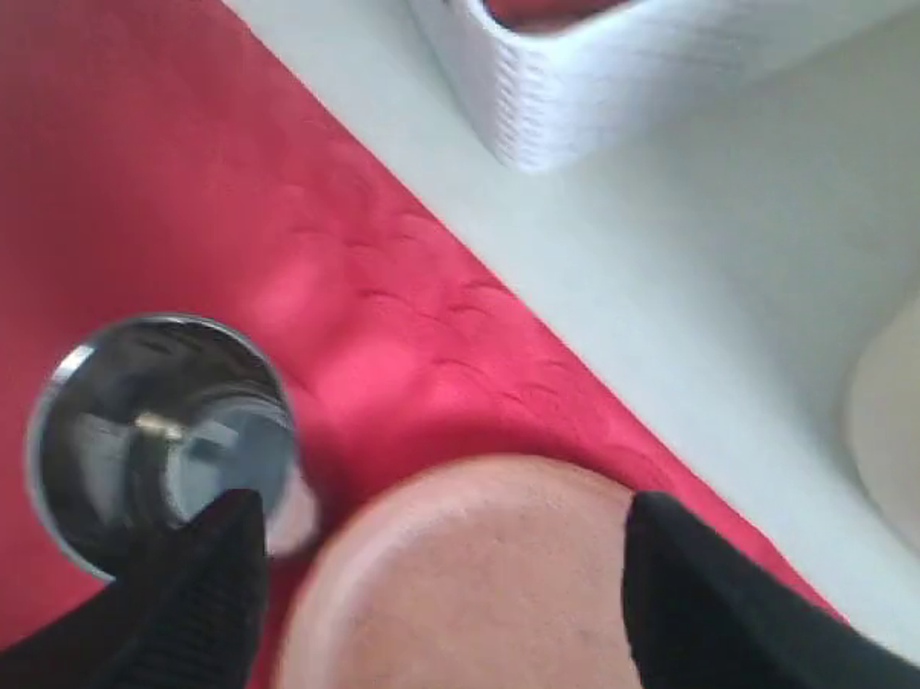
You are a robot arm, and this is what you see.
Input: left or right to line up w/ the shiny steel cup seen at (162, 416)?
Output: The answer is left.
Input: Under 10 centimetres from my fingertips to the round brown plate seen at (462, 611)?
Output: Nope
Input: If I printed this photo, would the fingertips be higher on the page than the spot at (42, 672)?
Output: Yep.
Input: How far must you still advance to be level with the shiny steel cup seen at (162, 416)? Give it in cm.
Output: 10.9 centimetres in the pointing direction.
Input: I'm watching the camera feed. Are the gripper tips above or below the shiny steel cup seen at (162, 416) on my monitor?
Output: The gripper tips appear below the shiny steel cup seen at (162, 416) in the picture.
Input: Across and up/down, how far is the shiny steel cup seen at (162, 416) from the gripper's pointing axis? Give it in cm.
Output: It's 8.6 centimetres left and 3.1 centimetres down.
